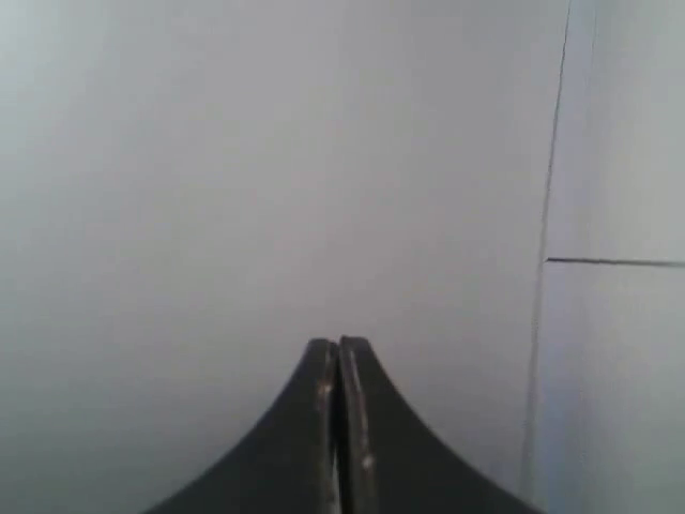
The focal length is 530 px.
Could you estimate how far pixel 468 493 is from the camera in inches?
2.56
